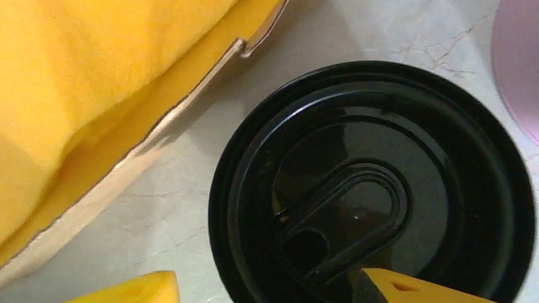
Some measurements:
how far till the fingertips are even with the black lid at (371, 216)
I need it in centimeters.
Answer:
approximately 3.3 cm
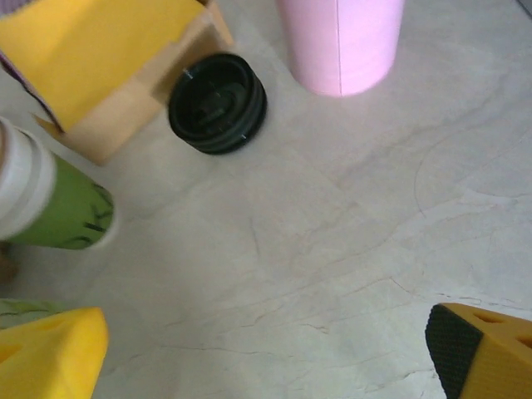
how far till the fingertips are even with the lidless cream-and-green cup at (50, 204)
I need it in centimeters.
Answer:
approximately 14.5 cm
